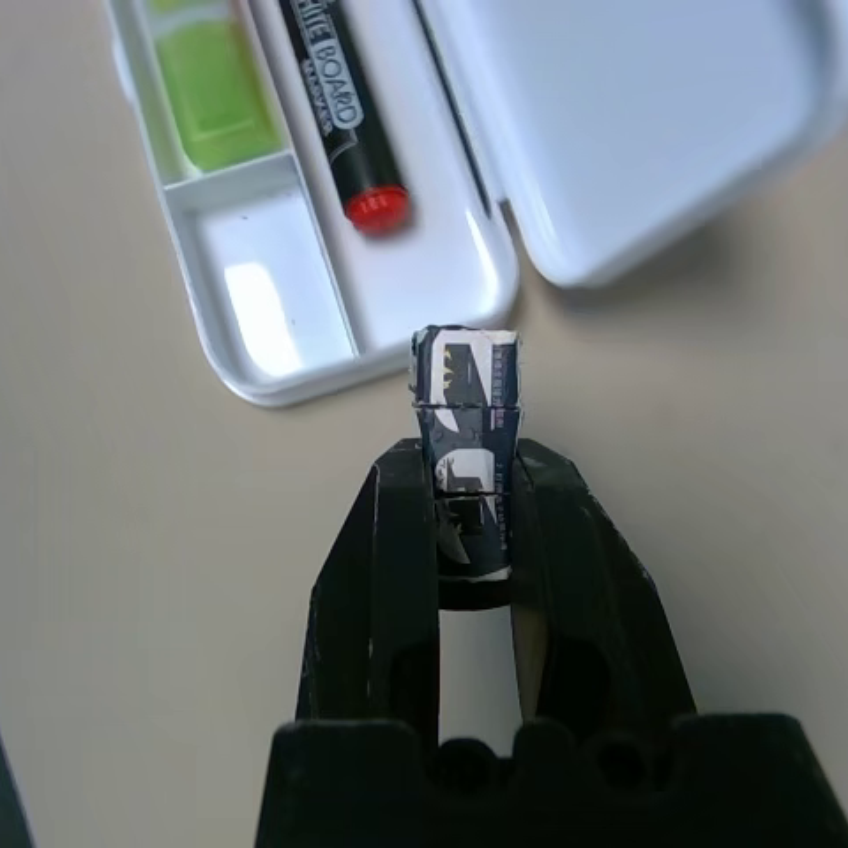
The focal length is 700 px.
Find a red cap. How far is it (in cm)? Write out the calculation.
Position in the image: (380, 211)
Edge pixels: (345, 210), (408, 210)
Span in the image = 408 - 345 = 63 px
Real span: about 1.7 cm
Distance from the camera = focal length * real span / span in the image = 700 * 1.7 / 63 = 18.9 cm
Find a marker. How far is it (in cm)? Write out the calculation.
Position in the image: (354, 136)
Edge pixels: (316, 122), (373, 103)
Span in the image = sqrt((373 - 316)^2 + (122 - 103)^2) = 60 px
Real span: about 1.6 cm
Distance from the camera = focal length * real span / span in the image = 700 * 1.6 / 60 = 18.7 cm
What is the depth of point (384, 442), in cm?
19.0
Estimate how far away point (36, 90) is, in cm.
20.2
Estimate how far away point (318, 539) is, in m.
0.186
